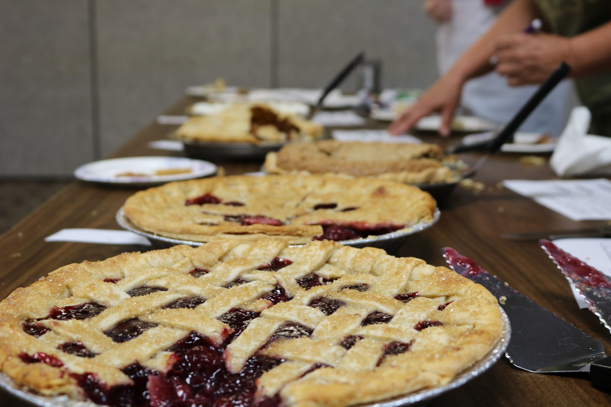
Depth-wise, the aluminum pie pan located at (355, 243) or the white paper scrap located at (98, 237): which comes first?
The aluminum pie pan sits closer.
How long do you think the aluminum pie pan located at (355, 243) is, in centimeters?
About 23.4 centimeters, I think.
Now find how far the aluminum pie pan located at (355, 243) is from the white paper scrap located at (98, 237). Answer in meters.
I'd say 0.234 meters.
